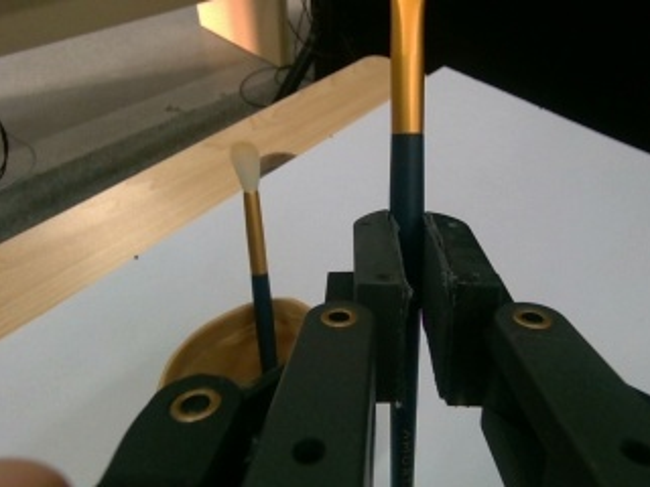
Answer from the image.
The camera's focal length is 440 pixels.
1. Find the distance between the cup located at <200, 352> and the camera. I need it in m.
0.193
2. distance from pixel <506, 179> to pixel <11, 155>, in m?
1.616
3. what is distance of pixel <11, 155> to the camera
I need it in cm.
148.5
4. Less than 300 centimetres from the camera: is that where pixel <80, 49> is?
Yes
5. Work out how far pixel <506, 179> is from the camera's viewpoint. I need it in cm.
37.7
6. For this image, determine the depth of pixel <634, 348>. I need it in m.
0.269
